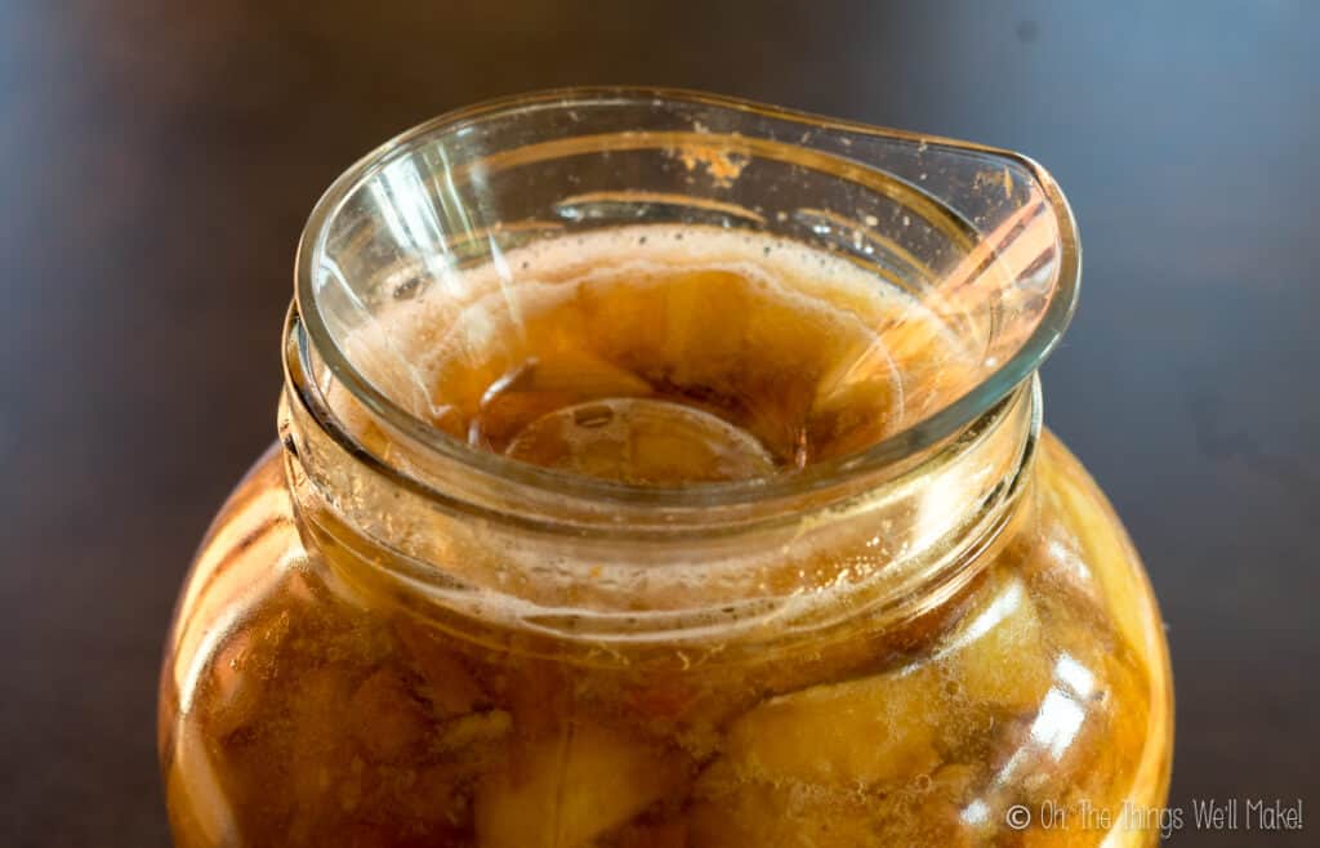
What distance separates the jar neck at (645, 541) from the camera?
27.6 cm
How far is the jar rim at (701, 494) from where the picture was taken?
27.2 cm
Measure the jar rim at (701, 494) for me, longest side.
9.9 cm
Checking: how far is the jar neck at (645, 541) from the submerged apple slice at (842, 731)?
3.8 cm
